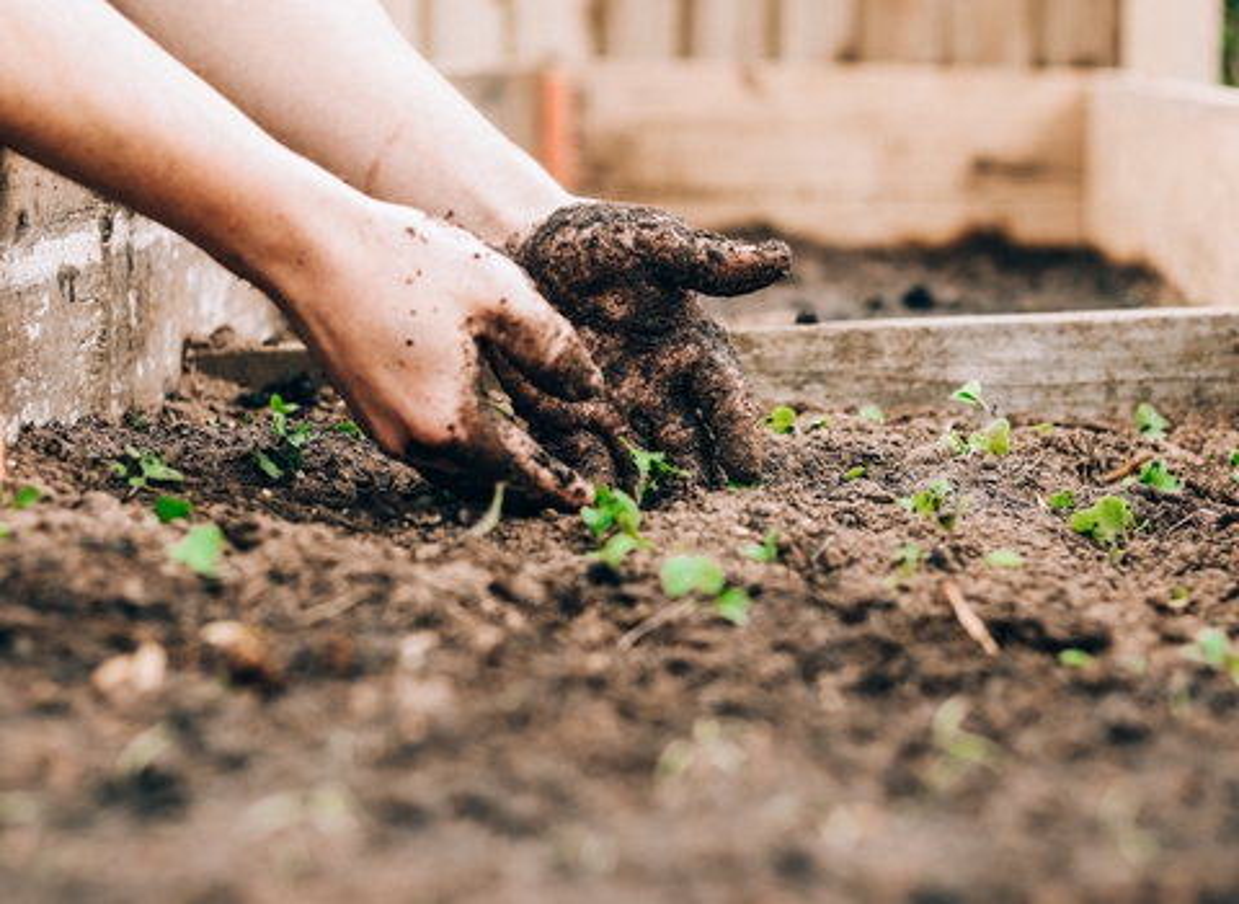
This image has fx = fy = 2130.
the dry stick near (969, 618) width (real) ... 0.8cm.
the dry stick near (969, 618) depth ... 84.8cm.
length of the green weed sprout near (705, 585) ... 3.7cm.
